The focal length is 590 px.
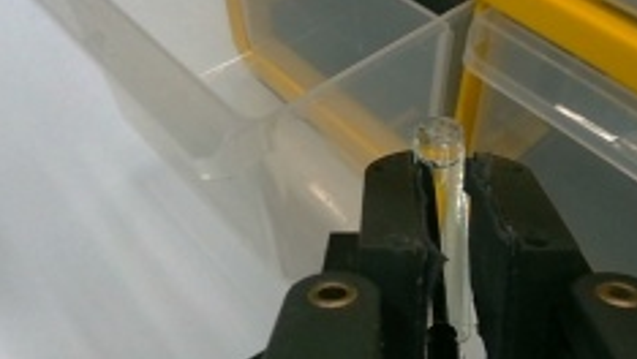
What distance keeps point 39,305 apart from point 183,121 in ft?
0.405

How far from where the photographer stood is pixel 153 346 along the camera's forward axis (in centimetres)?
21.6

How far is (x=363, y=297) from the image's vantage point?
7.0 centimetres

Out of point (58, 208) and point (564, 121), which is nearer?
point (564, 121)

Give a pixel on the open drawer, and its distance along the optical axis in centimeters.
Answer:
(159, 17), 24.1 centimeters

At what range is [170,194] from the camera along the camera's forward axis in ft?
0.858

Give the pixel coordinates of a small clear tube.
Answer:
[439,137]

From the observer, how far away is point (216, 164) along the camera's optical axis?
0.462 ft

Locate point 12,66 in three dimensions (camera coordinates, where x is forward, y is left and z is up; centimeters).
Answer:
(32.1, 15.5, 5.8)

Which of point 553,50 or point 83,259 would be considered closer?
point 553,50

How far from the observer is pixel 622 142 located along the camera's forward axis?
0.136 metres

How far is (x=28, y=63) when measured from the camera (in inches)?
12.68

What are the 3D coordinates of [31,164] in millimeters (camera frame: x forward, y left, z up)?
(276, 125, 7)

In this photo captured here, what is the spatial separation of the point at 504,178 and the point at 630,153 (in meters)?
0.064

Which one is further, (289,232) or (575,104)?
(289,232)

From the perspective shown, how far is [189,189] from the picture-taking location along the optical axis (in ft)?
0.861

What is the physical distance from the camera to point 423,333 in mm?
77

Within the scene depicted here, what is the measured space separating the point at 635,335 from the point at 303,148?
0.104 m

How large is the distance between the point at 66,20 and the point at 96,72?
14.2 centimetres
